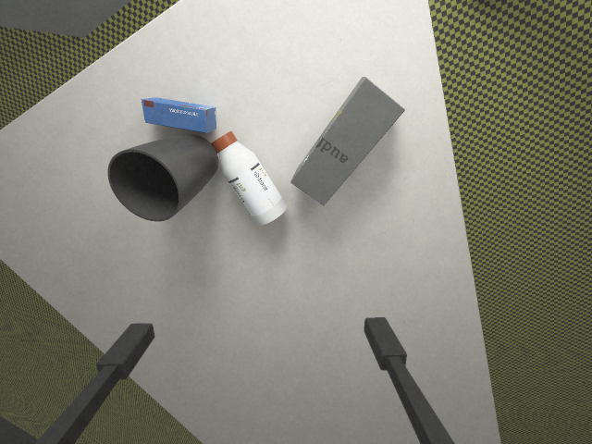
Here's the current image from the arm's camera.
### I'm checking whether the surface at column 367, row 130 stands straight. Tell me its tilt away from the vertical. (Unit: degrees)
About 90 degrees.

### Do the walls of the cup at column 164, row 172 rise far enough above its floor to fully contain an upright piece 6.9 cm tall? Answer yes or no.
Yes.

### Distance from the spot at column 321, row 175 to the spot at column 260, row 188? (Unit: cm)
About 7.9 cm.

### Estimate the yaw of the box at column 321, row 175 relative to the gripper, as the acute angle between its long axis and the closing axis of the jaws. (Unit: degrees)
About 57 degrees.

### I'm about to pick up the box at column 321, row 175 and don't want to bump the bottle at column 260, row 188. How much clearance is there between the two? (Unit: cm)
About 3.3 cm.

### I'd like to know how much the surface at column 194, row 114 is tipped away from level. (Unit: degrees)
About 1 degree.

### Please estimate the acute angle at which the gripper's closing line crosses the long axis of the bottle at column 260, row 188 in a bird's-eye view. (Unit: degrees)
About 59 degrees.

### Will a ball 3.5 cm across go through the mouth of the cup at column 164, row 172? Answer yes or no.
Yes.

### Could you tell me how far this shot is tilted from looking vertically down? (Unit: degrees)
About 31 degrees.

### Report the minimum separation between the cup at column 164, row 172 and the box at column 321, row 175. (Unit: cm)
About 10.2 cm.

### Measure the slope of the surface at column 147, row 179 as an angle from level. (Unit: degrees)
About 87 degrees.

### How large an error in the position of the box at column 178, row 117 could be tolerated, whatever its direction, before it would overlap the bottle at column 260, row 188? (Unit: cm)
About 1.2 cm.

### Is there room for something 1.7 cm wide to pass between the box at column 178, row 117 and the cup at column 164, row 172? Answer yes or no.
No.

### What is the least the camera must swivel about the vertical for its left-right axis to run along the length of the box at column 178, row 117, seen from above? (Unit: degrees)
About 7 degrees.

